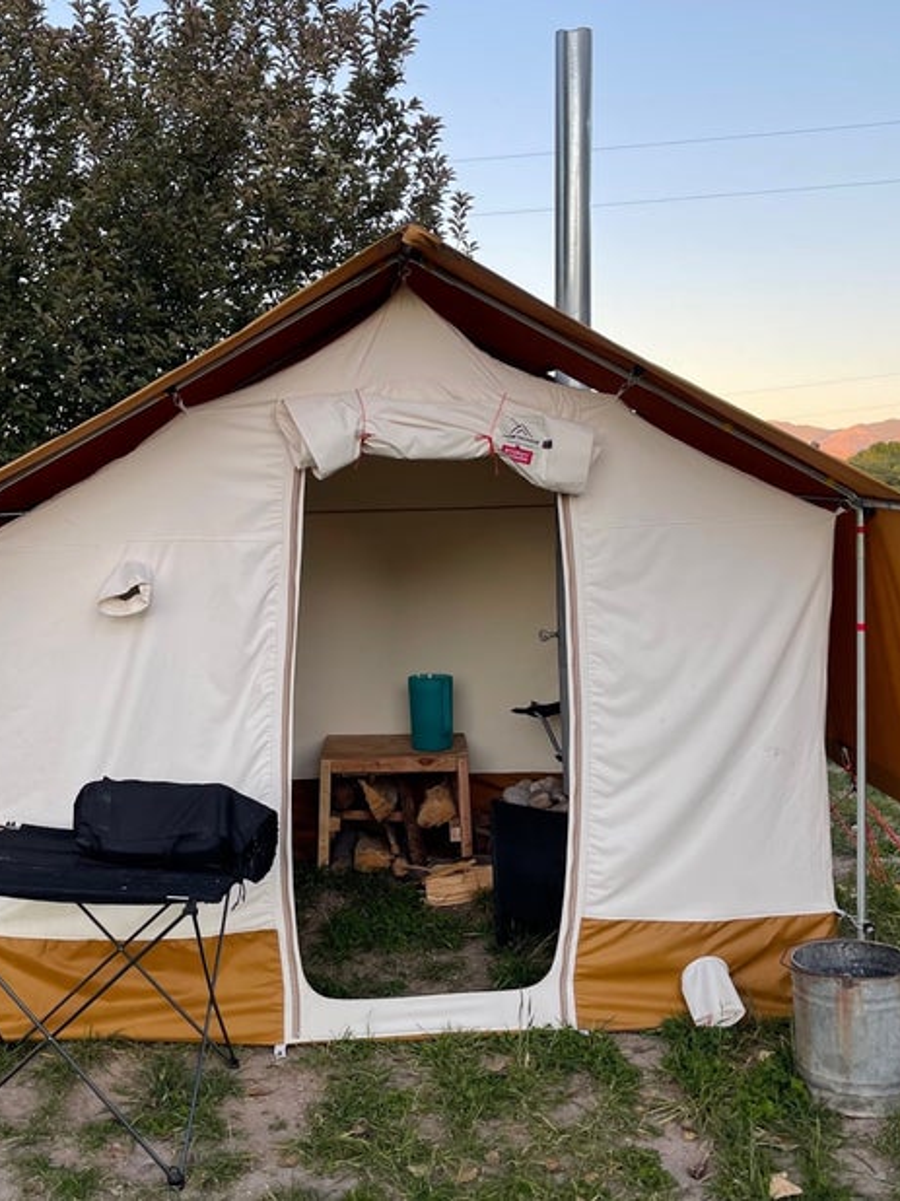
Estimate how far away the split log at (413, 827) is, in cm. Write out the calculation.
Edge pixels: (413, 780), (413, 865)
Physical size ~ 37.0 cm
Size in the image = 865 - 780 = 85 px
Focal length ~ 1150 px
Depth = focal length * physical size / size in the image = 1150 * 37.0 / 85 = 500.6 cm
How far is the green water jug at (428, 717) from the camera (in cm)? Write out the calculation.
Edge pixels: (430, 673), (431, 752)
Physical size ~ 34.2 cm
Size in the image = sqrt((431 - 430)**2 + (752 - 673)**2) = 79 px
Depth = focal length * physical size / size in the image = 1150 * 34.2 / 79 = 497.8 cm
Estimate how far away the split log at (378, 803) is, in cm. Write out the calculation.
Edge pixels: (379, 782), (379, 822)
Physical size ~ 17.1 cm
Size in the image = 822 - 782 = 40 px
Depth = focal length * physical size / size in the image = 1150 * 17.1 / 40 = 491.6 cm
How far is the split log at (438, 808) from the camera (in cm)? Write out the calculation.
Edge pixels: (437, 783), (437, 828)
Physical size ~ 19.0 cm
Size in the image = 828 - 783 = 45 px
Depth = focal length * physical size / size in the image = 1150 * 19.0 / 45 = 485.6 cm
